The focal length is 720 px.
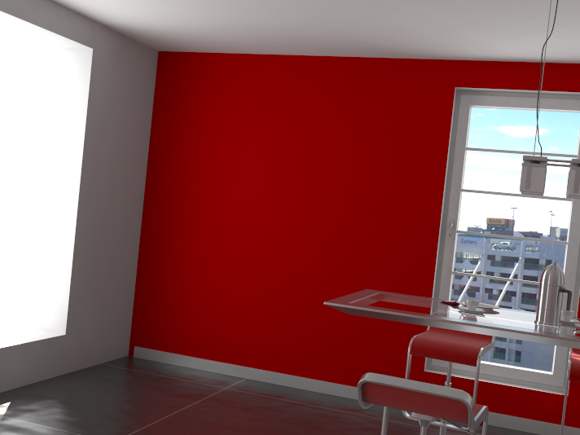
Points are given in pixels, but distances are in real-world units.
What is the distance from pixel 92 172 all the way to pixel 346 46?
2100mm

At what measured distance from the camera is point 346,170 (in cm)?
555

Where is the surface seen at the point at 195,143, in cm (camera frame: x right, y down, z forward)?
(-78, -61, 599)

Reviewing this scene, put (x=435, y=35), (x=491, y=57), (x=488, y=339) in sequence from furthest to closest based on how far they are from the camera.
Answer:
(x=491, y=57)
(x=435, y=35)
(x=488, y=339)

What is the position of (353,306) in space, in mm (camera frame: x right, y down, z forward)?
(278, 387, 3128)

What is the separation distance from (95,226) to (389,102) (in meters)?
2.43

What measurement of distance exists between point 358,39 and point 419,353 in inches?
87.6

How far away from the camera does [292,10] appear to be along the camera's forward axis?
4.43 metres

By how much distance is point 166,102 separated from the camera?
240 inches

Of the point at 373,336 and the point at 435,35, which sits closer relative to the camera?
the point at 435,35

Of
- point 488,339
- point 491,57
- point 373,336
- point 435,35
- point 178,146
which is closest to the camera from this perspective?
point 488,339

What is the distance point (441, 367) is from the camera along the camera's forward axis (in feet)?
17.7

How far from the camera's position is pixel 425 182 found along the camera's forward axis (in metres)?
5.35

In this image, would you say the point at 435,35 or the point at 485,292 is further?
the point at 485,292

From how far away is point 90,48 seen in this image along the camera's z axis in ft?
17.3

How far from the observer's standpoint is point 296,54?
5.71m

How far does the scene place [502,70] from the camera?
17.0 feet

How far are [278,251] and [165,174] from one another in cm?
119

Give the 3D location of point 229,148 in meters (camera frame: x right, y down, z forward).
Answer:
(-0.49, -0.56, 5.89)

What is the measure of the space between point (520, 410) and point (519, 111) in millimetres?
2144

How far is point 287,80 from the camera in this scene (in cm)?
573

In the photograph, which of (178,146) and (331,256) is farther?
(178,146)

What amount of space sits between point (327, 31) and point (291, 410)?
8.53 feet
